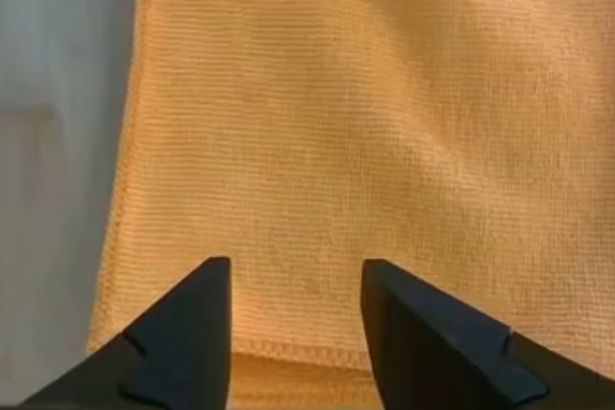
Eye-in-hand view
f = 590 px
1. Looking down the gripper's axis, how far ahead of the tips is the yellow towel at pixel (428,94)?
9.3 cm
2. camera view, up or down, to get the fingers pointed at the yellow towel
up
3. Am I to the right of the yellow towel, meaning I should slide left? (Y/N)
N
